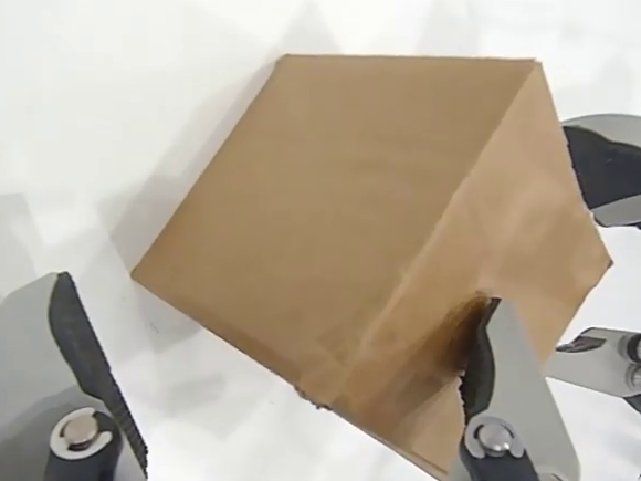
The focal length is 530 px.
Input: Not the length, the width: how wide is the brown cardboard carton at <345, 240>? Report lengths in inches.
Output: I'd say 4.3 inches.
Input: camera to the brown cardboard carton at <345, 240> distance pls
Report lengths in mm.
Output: Estimated at 112 millimetres.
